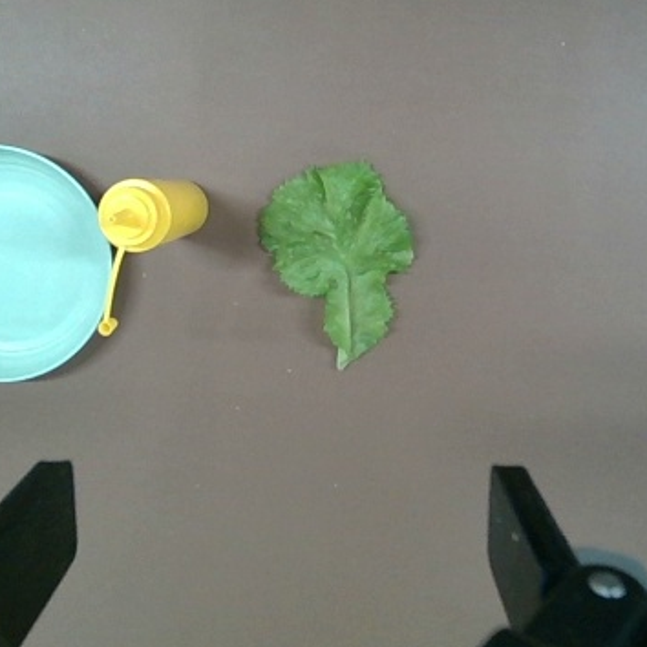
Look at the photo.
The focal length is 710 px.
Operator: Suppose the robot picks up the ruffled green lettuce leaf, then the small yellow plastic squeeze bottle at (152, 216). Which way does its hand move between the picks, right or left?
Robot: left
Operator: Which way would a fan aimed from the ruffled green lettuce leaf at the small yellow plastic squeeze bottle at (152, 216) push the air, left or right as seen by the camera?
Robot: left
